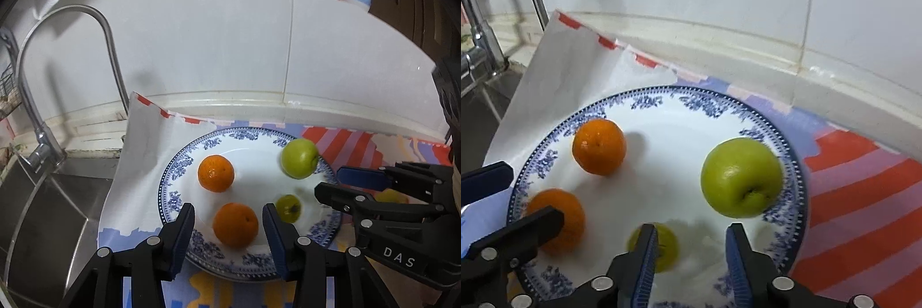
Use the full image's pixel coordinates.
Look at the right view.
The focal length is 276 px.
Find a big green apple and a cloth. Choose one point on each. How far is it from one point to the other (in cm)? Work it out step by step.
Big green apple: at (741, 177), depth ~ 14.9 cm
Cloth: at (889, 207), depth ~ 16.9 cm
Difference across the image ~ 12.7 cm
Depth difference = 16.9 - 14.9 = 2.0 cm
Distance = sqrt(difference across the image**2 + depth difference**2) = sqrt(12.7**2 + 2.0**2) = 12.9 cm
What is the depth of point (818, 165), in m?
0.201
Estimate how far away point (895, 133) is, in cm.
18.5
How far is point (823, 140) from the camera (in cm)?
21.2
